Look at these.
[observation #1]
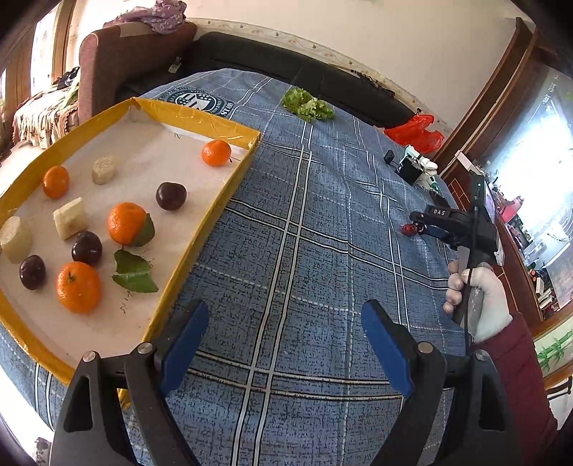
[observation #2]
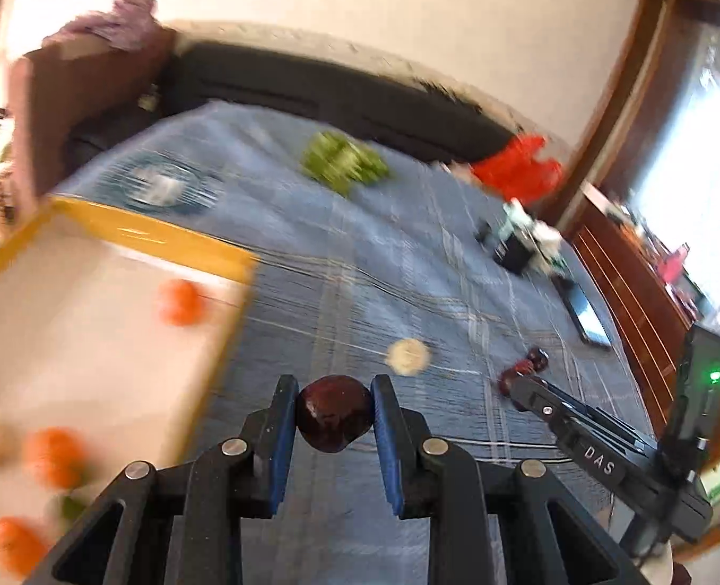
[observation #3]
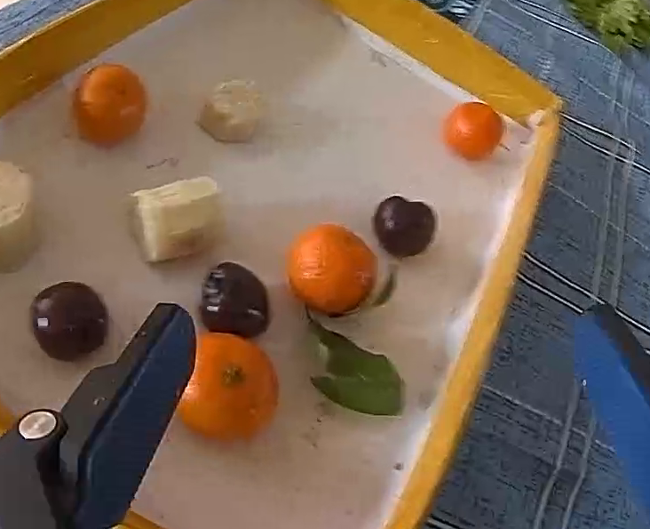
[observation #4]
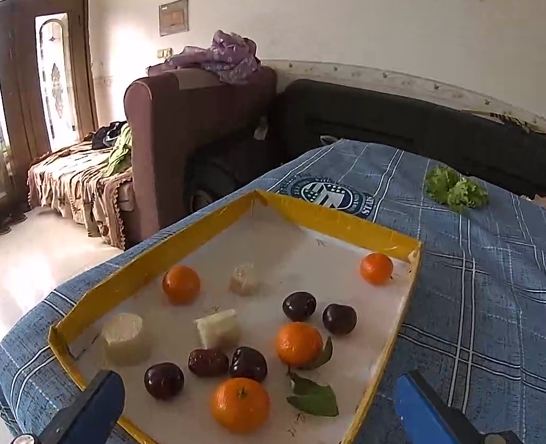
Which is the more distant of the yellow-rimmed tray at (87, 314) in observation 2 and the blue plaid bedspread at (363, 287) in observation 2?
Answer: the blue plaid bedspread
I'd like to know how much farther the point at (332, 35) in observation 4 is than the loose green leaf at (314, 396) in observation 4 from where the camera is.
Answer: 147.3 centimetres
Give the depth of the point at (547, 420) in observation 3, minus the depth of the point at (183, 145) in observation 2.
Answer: -16.4 centimetres
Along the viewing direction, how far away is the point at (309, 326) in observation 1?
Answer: 17.6 centimetres
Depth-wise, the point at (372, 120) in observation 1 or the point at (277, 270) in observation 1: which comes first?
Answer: the point at (277, 270) in observation 1
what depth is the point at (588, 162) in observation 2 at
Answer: 125.2 centimetres
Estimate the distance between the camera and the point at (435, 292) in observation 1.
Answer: 27.0 centimetres
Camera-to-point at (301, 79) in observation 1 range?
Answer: 117.8 centimetres
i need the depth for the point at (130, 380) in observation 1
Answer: 4.7 centimetres
